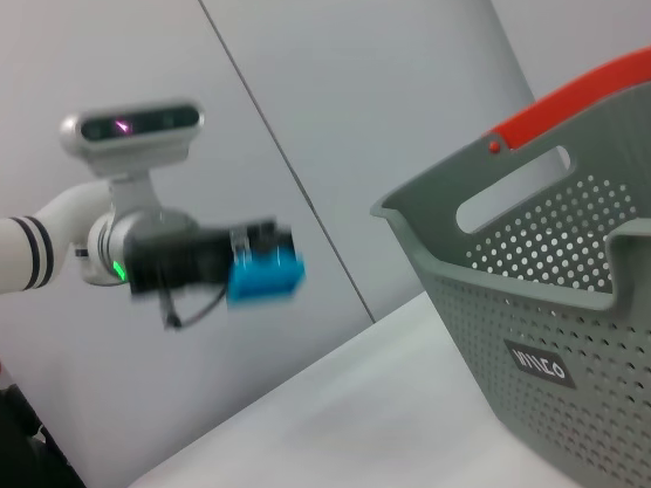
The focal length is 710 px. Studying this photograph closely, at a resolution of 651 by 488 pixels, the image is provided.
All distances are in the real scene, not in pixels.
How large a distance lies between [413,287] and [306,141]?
0.795 ft

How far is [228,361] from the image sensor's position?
2.862ft

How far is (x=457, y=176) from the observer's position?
0.555 metres

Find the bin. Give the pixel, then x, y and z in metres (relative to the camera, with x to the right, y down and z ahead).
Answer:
(570, 301), at (0.107, 0.025, 0.312)

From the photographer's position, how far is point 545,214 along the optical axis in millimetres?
574

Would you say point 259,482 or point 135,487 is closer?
point 259,482

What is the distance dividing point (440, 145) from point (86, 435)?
1.852ft

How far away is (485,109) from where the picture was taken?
0.948 metres

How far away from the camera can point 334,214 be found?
2.961 feet

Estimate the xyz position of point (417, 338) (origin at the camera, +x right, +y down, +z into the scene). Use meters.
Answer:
(0.101, 0.104, 0.778)

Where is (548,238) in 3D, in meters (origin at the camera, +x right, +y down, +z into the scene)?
(0.179, -0.005, 0.575)

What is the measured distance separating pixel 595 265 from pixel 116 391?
0.545m

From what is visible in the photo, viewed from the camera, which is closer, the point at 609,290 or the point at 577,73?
the point at 609,290

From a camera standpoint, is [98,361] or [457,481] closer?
[457,481]

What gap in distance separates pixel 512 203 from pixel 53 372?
61.9cm

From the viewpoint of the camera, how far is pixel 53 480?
2.518 ft

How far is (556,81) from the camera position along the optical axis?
0.835 metres

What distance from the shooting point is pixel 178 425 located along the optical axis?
856 millimetres
